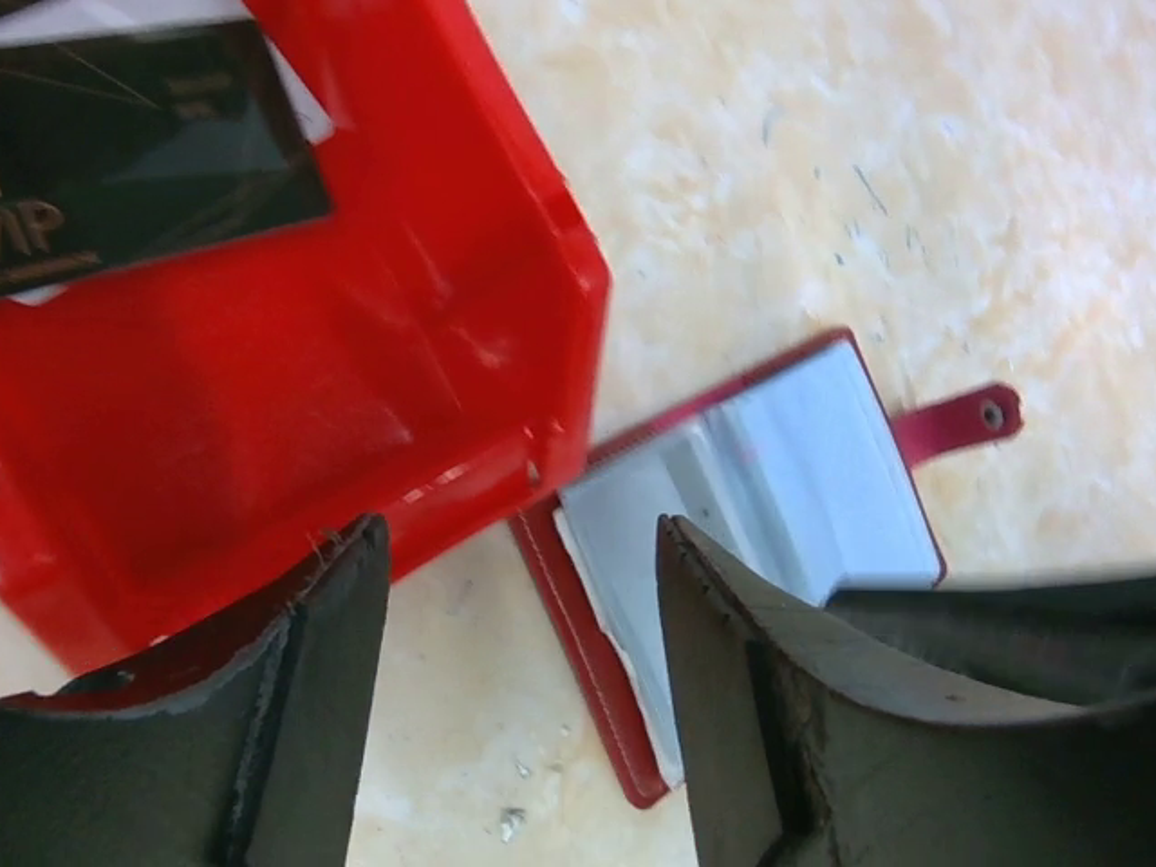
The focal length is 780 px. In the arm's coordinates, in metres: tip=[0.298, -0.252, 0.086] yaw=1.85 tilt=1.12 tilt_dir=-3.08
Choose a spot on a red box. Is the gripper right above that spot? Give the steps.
Red box: at (284, 398)
Going straight down, the gripper lands at: (452, 546)
Gap right in the picture ≈ -0.037 m
Gap up in the picture ≈ 0.039 m
Picture right, in the arm's axes = (cos(yaw), sin(yaw)) = (cos(1.85), sin(1.85)) = (-0.276, 0.961)
Picture up, in the arm's axes = (-sin(yaw), cos(yaw)) = (-0.961, -0.276)
Move = gap right × picture right + gap up × picture up = -0.037 × (-0.276, 0.961) + 0.039 × (-0.961, -0.276) = (-0.027, -0.046) m
Target = tip + move = (0.298, -0.252) + (-0.027, -0.046) = (0.271, -0.298) m
Length of the move = √((-0.027)² + (-0.046)²) = 0.053 m
Lined up (within 0.02 m)? 0.053 ≥ 0.02, so no
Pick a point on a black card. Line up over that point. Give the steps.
Black card: at (85, 154)
Going straight down, the gripper lands at: (452, 546)
Gap right in the picture ≈ -0.086 m
Gap up in the picture ≈ 0.083 m
Picture right, in the arm's axes = (cos(yaw), sin(yaw)) = (cos(1.85), sin(1.85)) = (-0.276, 0.961)
Picture up, in the arm's axes = (-sin(yaw), cos(yaw)) = (-0.961, -0.276)
Move = gap right × picture right + gap up × picture up = -0.086 × (-0.276, 0.961) + 0.083 × (-0.961, -0.276) = (-0.056, -0.106) m
Target = tip + move = (0.298, -0.252) + (-0.056, -0.106) = (0.242, -0.358) m
Length of the move = √((-0.056)² + (-0.106)²) = 0.120 m
Lined up before moving (within 0.02 m)? 0.120 ≥ 0.02, so no
